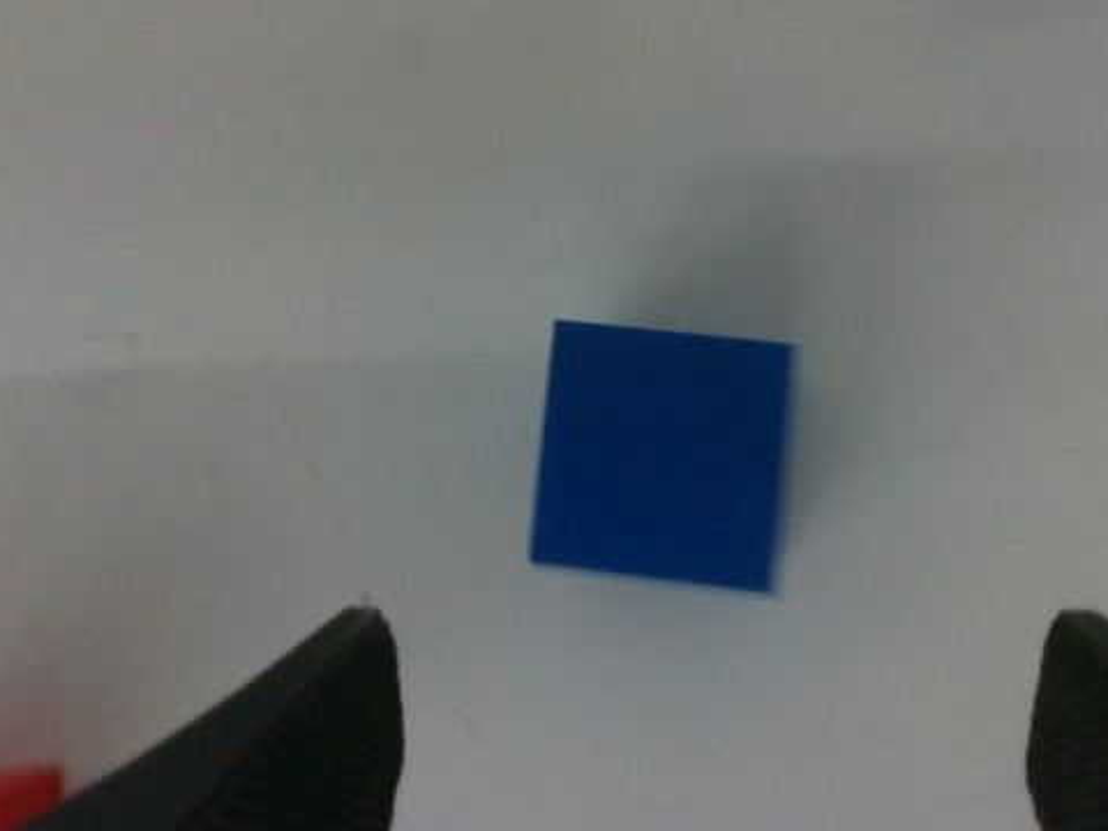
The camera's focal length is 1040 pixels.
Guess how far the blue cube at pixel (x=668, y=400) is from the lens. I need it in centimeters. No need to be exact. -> 21 cm.
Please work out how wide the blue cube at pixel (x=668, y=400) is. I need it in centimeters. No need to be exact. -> 5 cm.
